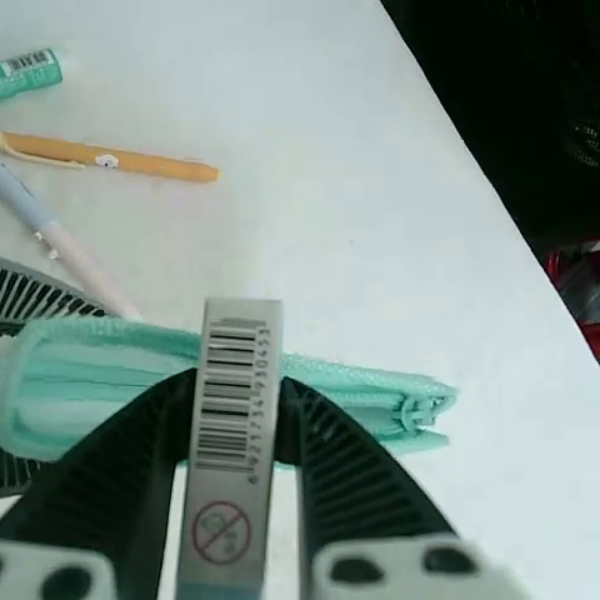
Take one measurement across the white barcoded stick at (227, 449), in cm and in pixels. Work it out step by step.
Real size ≈ 1.7 cm
Edges: (189, 446), (272, 454)
Apparent size = sqrt((272 - 189)^2 + (454 - 446)^2) = 83 px
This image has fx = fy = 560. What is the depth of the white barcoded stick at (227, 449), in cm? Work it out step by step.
Distance from the camera = focal length * real size / apparent size = 560 * 1.7 / 83 = 11.5 cm
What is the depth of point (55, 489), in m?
0.09
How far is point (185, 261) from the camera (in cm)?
35.8
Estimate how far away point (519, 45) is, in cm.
64.1
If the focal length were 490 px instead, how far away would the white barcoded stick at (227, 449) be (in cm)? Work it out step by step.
Distance from the camera = focal length * real size / apparent size = 490 * 1.7 / 83 = 10.0 cm
